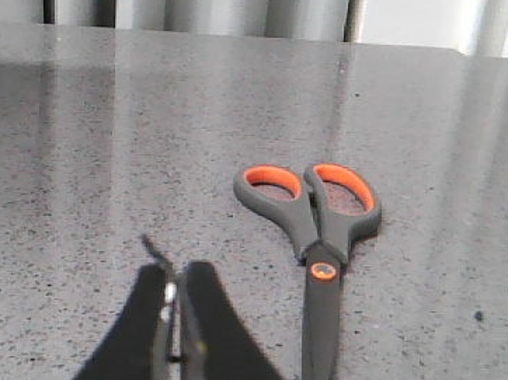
I need to know whether the scissors located at (271, 191) is less than 0.1 m from the hand's fingertips. -> No
